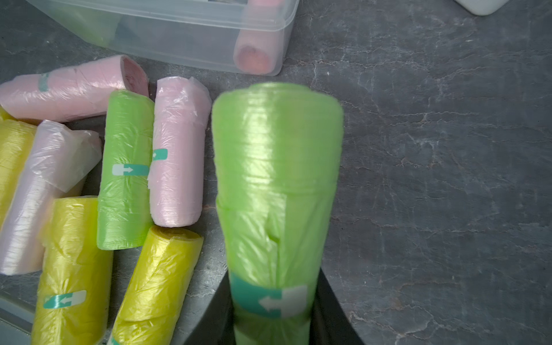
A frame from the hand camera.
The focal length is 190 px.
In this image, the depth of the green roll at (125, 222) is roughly 17.9 centimeters.
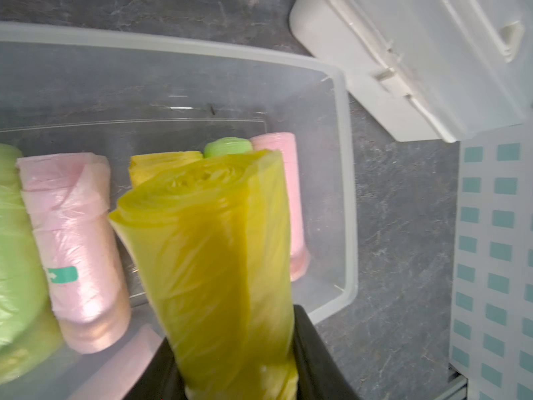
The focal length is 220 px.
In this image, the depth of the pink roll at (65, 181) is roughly 14.2 centimeters.
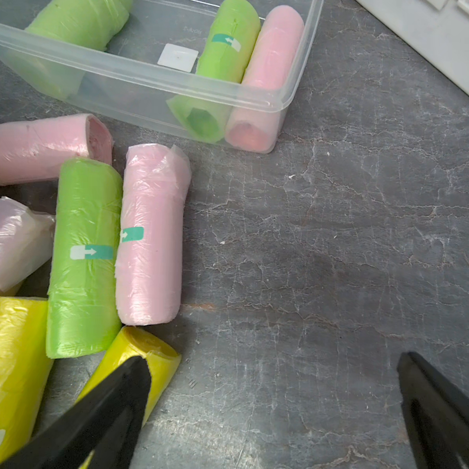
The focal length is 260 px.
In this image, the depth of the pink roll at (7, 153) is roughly 22.5 centimeters.
